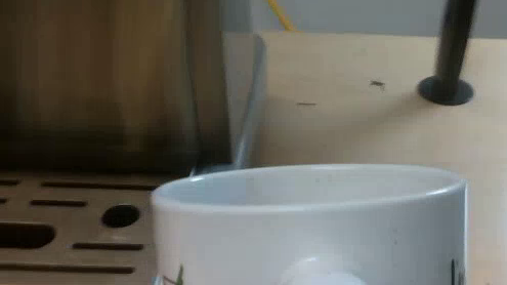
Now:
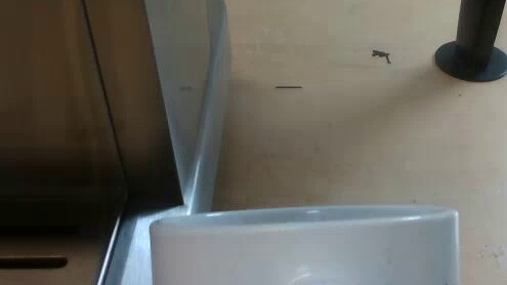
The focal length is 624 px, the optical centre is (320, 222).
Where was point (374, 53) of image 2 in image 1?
[372, 83]
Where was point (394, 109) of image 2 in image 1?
[383, 122]
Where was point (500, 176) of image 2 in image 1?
[454, 169]
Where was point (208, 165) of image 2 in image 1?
[249, 147]
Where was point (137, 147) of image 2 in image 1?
[209, 126]
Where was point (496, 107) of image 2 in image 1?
[459, 123]
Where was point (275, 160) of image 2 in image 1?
[294, 153]
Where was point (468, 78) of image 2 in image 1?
[440, 102]
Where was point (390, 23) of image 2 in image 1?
[387, 61]
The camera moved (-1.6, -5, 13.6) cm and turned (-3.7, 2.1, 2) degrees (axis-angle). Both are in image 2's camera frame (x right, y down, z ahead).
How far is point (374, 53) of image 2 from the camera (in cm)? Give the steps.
Match in image 1: (372, 83)
Lens distortion: small
With the camera's turn undone = (372, 83) rotated by (3.7, -2.1, -2) degrees = (344, 39)
Parallax in x = 344 - 374 = -30 px
Pixels from centre = 344 - 320 = 24 px
Depth = (focal length * move right - pixels from centre * move ahead) / parallax = (624 * (-1.6) - 24 * 13.6) / (-30) = (-998.4 - 326.4) / (-30) = -1324.8 / (-30) = 44.2 cm
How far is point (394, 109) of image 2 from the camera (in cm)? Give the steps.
Match in image 1: (383, 122)
Lens distortion: small
With the camera's turn undone = (383, 122) rotated by (3.7, -2.1, -2) degrees = (356, 79)
Parallax in x = 356 - 394 = -38 px
Pixels from centre = 356 - 320 = 36 px
Depth = (focal length * move right - pixels from centre * move ahead) / parallax = (624 * (-1.6) - 36 * 13.6) / (-38) = (-998.4 - 489.6) / (-38) = -1488 / (-38) = 39.2 cm
